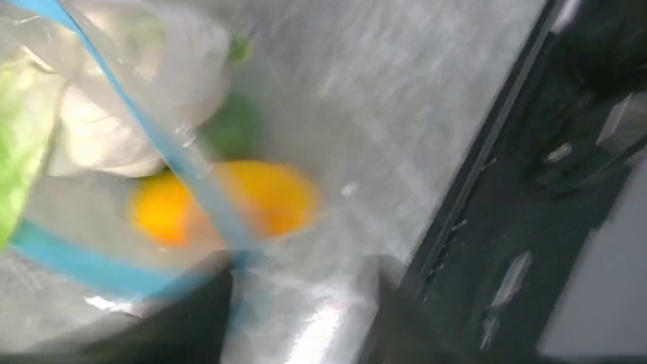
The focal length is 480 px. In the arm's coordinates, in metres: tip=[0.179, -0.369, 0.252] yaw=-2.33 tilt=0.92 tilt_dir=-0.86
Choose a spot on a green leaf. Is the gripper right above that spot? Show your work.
Green leaf: pixel (17, 101)
Going straight down, the gripper lands at: (281, 239)
Offset right in the image: about -0.114 m
Offset up in the image: about 0.061 m
Image right, in the arm's axes = (cos(yaw), sin(yaw)) = (cos(-2.33), sin(-2.33)) = (-0.688, -0.725)
Image up, in the arm's axes = (-sin(yaw), cos(yaw)) = (0.725, -0.688)
Move = offset right * image right + offset up * image up = -0.114 * (-0.688, -0.725) + 0.061 * (0.725, -0.688) = (0.123, 0.041) m
Goal = tip + move = (0.179, -0.369) + (0.123, 0.041) = (0.302, -0.328) m
Distance to move = sqrt(0.123^2 + 0.041^2) = 0.130 m
Lined up (within 0.02 m)? 0.130 >= 0.02, so no
